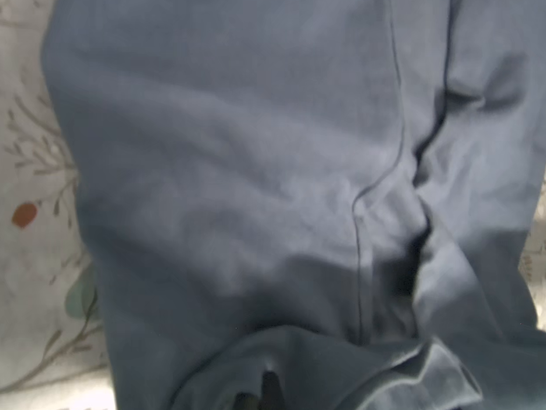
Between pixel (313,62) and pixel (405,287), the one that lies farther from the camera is pixel (405,287).
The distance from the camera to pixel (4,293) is 0.089 m.
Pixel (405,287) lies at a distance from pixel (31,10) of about 0.177 m.
